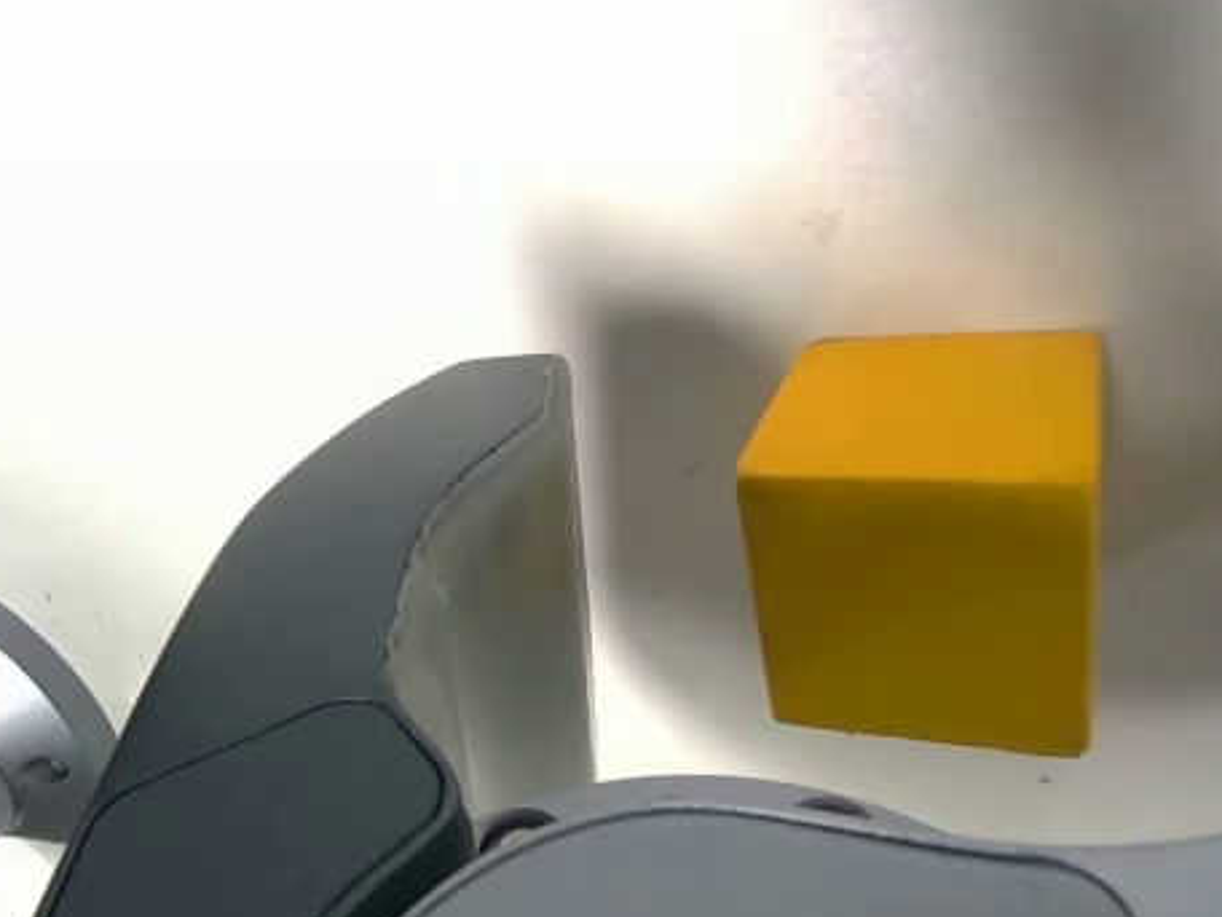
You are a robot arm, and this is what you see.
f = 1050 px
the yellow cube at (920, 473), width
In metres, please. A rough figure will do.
I'd put it at 0.04 m.
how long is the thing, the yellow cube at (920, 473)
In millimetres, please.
Roughly 54 mm at its longest.
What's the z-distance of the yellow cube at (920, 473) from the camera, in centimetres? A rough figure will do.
Around 12 cm.
